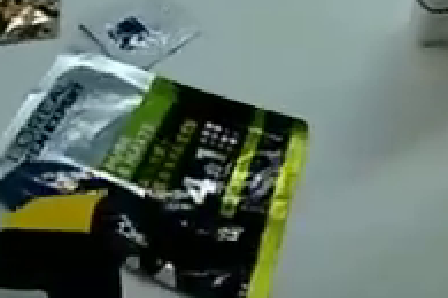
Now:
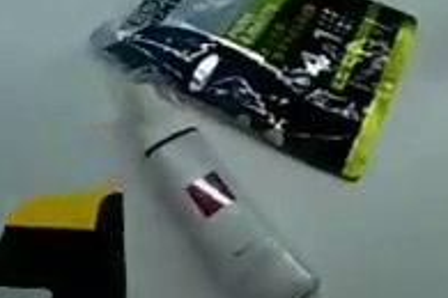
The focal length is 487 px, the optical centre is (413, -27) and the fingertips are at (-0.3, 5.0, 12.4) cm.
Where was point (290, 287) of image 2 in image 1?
out of view
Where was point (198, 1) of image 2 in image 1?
[73, 127]
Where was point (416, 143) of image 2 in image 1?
[323, 260]
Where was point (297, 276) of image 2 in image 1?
out of view
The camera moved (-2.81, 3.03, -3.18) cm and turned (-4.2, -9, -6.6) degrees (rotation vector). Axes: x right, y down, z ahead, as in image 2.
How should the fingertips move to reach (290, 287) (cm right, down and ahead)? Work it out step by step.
In image 1: out of view, so can't triangulate
Depth ≈ 14.5 cm
Right of the camera ≈ -4.4 cm
Down from the camera ≈ 11.4 cm
Offset = (right, down, depth) − fingertips = (-4.4, 11.4, 14.5) − (-0.3, 5.0, 12.4) = (-4.1, 6.4, 2.1) cm
Between the fingers? no
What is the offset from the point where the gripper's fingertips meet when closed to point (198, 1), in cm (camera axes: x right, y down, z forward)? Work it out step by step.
In image 1: (73, 127)
Lens distortion: too large to triangulate
Depth ≈ 26.5 cm
Right of the camera ≈ -12.6 cm
Down from the camera ≈ 1.6 cm
Offset = (right, down, depth) − fingertips = (-12.6, 1.6, 26.5) − (-0.3, 5.0, 12.4) = (-12.3, -3.4, 14.1) cm
Between the fingers? no
